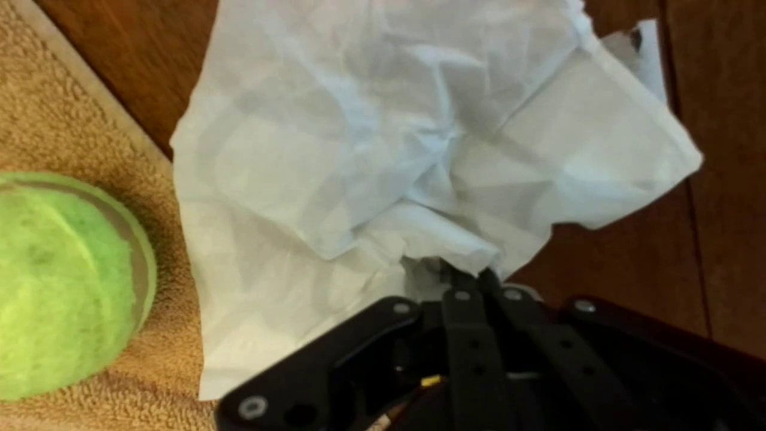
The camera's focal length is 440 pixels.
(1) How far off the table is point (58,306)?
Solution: It's 5.4 cm up.
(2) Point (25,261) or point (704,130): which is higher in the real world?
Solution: Point (25,261) is higher.
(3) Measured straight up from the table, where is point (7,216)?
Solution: Its height is 4.5 cm.
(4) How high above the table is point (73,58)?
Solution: It's 0.0 cm up.
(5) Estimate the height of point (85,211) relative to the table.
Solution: Its height is 3.4 cm.
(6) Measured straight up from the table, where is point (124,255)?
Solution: Its height is 3.7 cm.
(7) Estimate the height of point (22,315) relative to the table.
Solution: It's 5.9 cm up.
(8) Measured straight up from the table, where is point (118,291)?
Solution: Its height is 4.4 cm.
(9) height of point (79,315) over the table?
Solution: It's 5.3 cm up.
